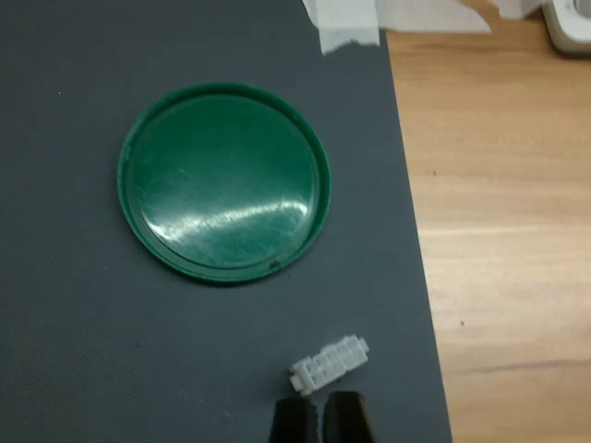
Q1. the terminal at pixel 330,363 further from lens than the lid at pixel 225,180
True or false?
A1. false

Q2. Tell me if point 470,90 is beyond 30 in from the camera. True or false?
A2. false

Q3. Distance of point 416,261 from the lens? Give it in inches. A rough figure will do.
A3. about 9 in

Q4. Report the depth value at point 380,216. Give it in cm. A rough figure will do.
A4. about 24 cm

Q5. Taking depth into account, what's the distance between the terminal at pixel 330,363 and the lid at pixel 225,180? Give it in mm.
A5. about 87 mm

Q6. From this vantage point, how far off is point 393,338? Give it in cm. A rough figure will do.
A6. about 23 cm

